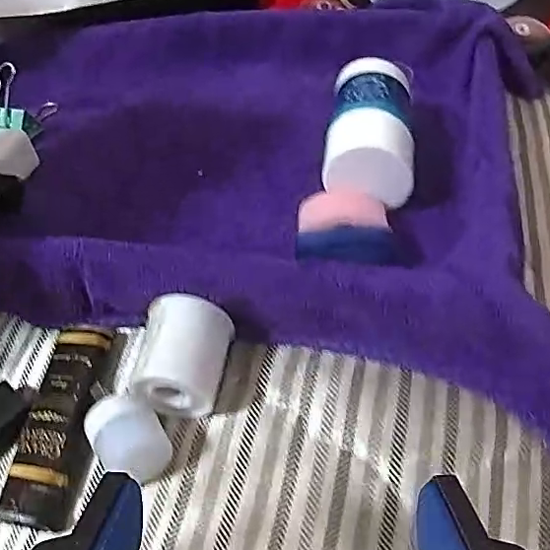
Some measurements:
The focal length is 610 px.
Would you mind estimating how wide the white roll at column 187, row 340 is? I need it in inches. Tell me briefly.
It measures about 1.1 inches.

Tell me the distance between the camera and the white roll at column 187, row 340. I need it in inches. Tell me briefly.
Depth: 7.5 inches.

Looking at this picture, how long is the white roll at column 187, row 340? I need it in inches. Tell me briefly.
Around 1.5 inches, longest side.

